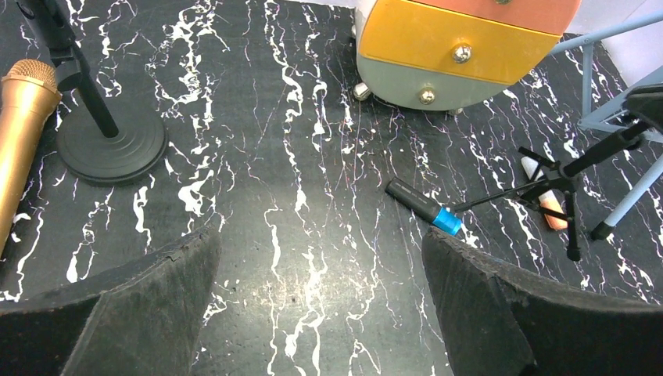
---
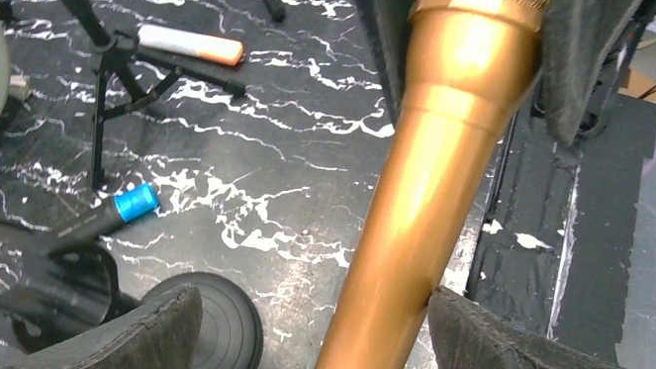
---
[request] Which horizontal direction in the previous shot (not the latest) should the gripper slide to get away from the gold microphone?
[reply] right
